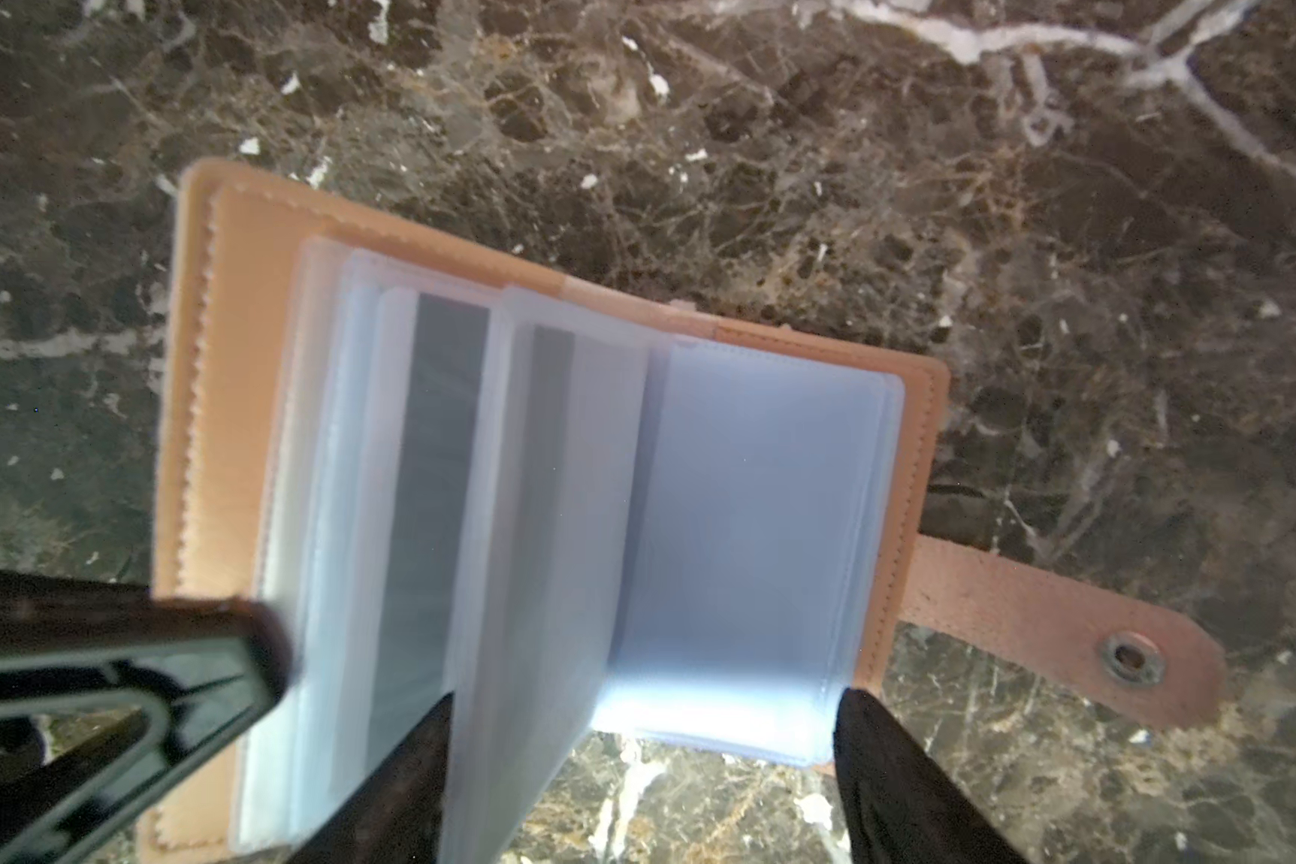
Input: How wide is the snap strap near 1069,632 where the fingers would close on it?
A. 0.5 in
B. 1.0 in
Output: B.
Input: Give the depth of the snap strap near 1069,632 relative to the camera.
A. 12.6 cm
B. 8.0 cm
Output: A.
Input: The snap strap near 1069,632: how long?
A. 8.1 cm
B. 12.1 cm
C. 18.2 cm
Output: A.
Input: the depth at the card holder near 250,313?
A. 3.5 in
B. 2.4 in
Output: A.
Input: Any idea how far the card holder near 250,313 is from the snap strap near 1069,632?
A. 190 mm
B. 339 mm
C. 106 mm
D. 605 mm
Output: A.
